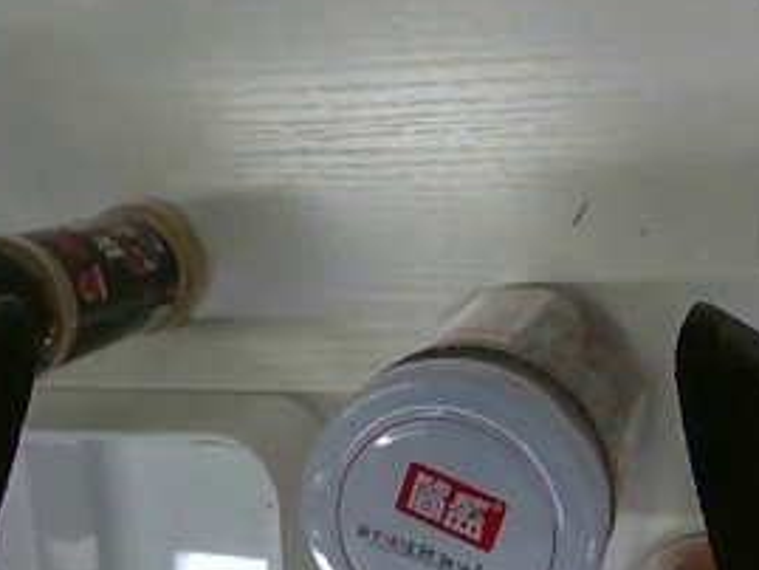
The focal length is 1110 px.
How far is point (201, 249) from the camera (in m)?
0.333
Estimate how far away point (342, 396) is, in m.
0.322
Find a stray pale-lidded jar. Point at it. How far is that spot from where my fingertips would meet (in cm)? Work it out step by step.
Where the fingertips would meet: at (351, 326), depth ≈ 14.9 cm
Stray pale-lidded jar: at (461, 500), depth ≈ 21.3 cm
Forward = object depth - fingertip depth = 21.3 - 14.9 = 6.4 cm
Right of the fingertips ≈ 1.9 cm
Down from the fingertips ≈ 4.2 cm
Straight-line distance = √(forward² + right² + down²) = √(6.4² + 1.9² + 4.2²) = 7.9 cm
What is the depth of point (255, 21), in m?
0.321
